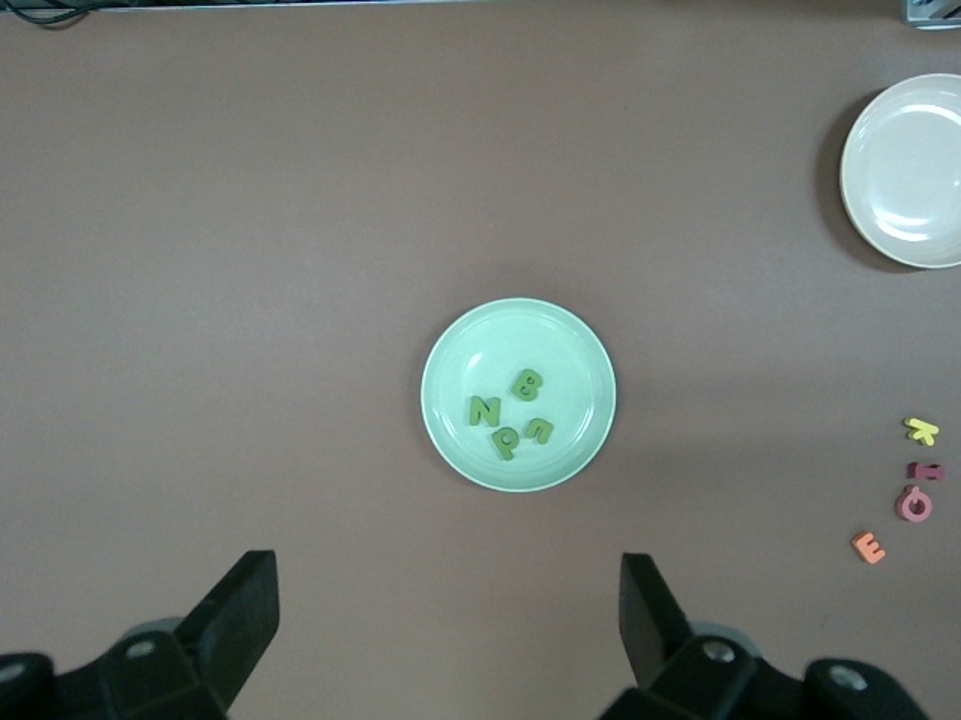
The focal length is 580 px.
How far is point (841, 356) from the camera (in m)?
0.629
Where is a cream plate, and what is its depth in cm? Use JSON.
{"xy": [885, 158], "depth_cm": 61.5}
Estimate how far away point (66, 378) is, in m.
0.611
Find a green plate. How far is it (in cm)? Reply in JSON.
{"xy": [452, 362], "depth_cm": 61.1}
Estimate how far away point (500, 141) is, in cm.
61.2
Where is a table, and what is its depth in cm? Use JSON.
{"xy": [227, 225], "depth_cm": 60.9}
